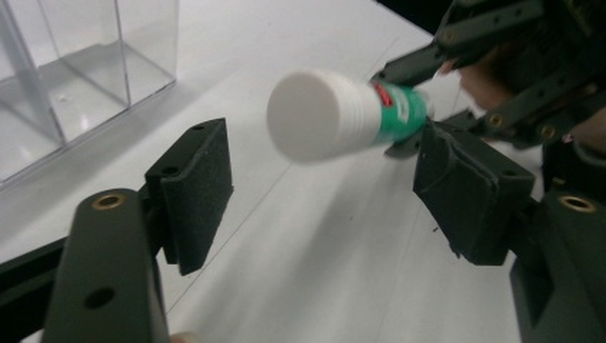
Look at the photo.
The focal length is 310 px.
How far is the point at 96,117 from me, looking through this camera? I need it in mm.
176 mm
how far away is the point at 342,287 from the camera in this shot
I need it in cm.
16.8 cm
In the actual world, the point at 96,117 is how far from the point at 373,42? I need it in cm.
29.0 cm
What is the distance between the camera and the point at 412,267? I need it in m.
0.191 m
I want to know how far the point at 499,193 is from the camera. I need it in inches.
2.7 in
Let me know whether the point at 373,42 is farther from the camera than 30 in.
Nope
